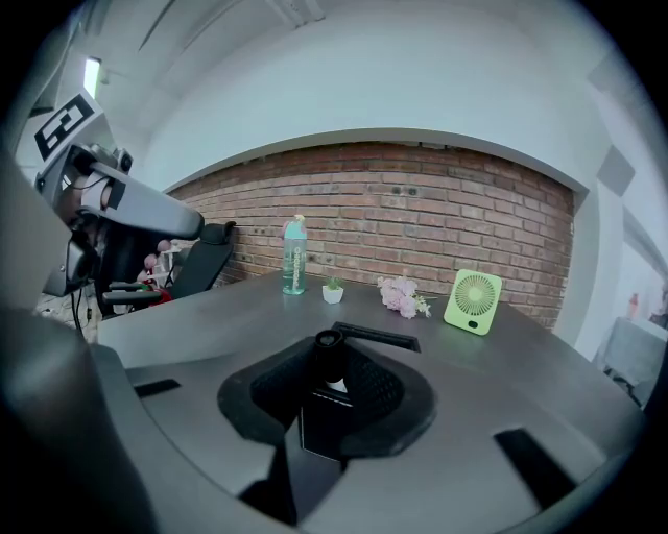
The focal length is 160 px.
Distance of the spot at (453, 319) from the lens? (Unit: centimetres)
37.2 cm
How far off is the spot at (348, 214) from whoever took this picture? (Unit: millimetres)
729 mm
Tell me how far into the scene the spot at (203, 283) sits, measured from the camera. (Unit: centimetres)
71.6 cm
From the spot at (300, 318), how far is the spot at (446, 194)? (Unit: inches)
29.8 in
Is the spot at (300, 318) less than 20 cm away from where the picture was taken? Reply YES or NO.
NO
